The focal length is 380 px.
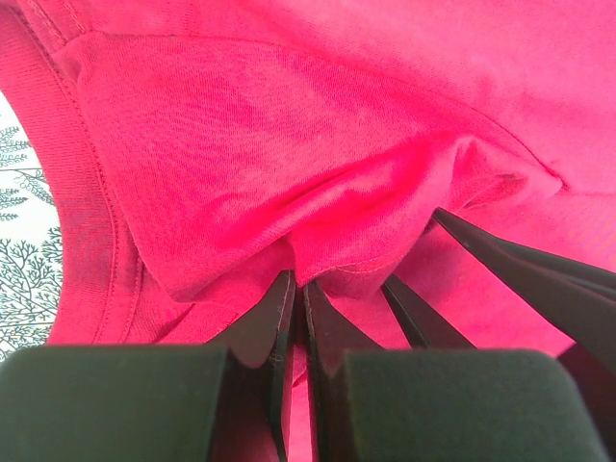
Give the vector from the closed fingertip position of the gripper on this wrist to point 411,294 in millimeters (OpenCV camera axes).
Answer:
(49, 8, 13)

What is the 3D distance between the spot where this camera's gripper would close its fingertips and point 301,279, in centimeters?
1.8

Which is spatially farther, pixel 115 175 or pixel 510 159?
pixel 510 159

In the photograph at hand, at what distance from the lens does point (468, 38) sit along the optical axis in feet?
0.466

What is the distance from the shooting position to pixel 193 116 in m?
0.130

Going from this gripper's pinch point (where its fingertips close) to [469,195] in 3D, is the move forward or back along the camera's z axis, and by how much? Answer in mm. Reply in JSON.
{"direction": "forward", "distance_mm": 19}

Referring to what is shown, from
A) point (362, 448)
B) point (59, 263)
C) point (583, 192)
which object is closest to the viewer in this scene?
point (362, 448)

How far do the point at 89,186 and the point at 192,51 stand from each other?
0.196 feet

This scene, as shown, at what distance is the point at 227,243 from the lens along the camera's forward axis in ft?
0.492

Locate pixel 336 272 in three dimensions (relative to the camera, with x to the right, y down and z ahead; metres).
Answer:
(0.013, 0.014, 0.141)

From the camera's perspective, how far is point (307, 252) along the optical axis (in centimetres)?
13.8

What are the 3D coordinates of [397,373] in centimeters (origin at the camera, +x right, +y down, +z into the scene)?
(0.8, 1.2, 3.2)

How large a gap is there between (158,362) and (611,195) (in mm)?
251

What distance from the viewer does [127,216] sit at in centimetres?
13.6

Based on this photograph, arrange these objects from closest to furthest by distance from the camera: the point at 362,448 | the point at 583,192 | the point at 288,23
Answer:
the point at 362,448 → the point at 288,23 → the point at 583,192

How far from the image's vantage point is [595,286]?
0.129 m

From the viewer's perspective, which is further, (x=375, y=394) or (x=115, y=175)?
(x=115, y=175)

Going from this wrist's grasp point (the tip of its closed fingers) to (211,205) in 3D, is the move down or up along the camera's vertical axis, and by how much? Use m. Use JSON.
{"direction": "up", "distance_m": 0.029}

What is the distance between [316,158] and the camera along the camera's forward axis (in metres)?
0.148

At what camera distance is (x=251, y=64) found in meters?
0.127

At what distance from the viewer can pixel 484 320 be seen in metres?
0.224

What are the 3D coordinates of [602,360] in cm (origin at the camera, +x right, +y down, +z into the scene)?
(8.2, 3.4, 10.1)

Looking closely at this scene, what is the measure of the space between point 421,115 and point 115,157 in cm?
11.6

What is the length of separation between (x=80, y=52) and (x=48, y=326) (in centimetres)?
11.0

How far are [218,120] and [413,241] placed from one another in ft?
0.285
